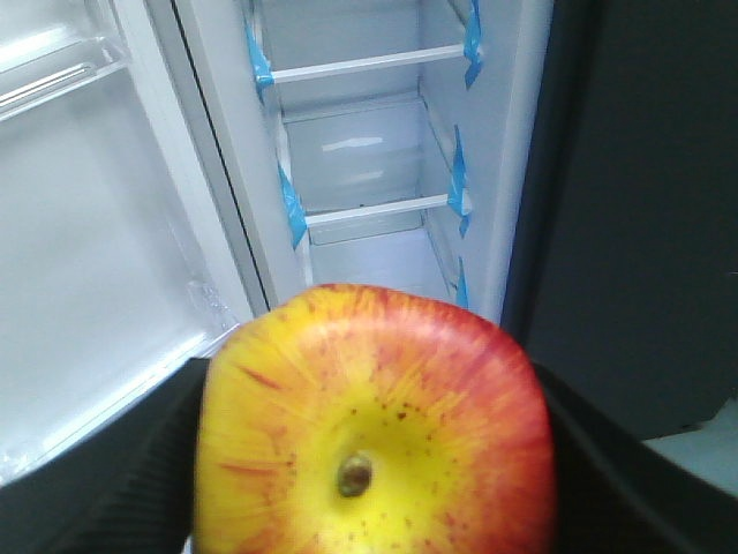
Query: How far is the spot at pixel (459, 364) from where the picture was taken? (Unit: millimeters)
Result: It's about 93 millimeters away.
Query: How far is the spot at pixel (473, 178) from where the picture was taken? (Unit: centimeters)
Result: Maybe 88.4 centimeters.
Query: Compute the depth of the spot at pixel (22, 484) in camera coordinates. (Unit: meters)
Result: Roughly 0.073 meters.
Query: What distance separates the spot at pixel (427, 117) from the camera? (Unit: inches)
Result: I'd estimate 43.9 inches.
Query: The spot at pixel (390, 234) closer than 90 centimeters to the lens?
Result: no
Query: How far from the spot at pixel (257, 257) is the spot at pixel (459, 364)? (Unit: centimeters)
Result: approx 63.8 centimeters
